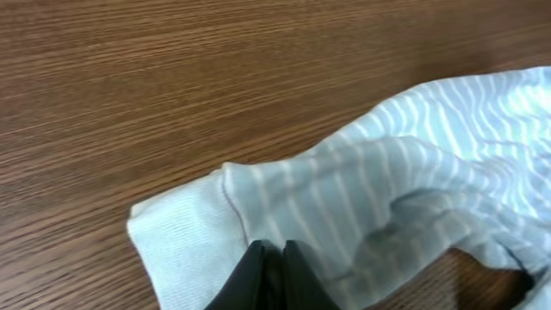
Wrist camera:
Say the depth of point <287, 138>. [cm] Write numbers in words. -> Thirteen centimetres
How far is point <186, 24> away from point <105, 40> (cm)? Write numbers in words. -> Four centimetres
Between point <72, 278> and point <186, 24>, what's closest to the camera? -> Point <72, 278>
